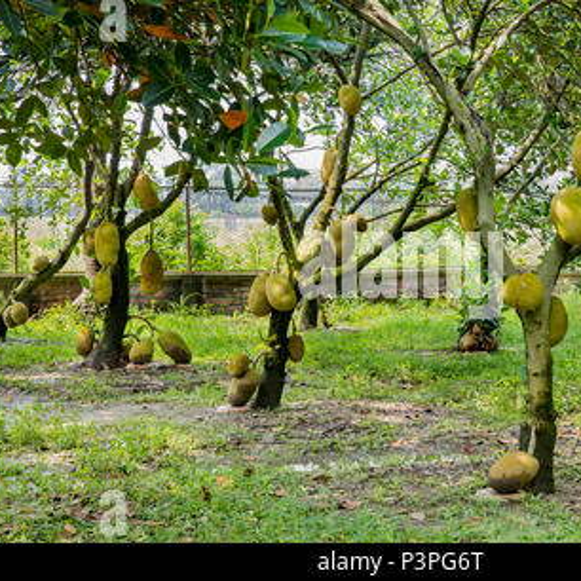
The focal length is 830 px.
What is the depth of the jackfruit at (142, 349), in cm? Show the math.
Edges: (142, 337), (142, 364)
Actual size ~ 20.6 cm
Size in the image = 364 - 337 = 27 px
Depth = focal length * actual size / size in the image = 830 * 20.6 / 27 = 633.3 cm
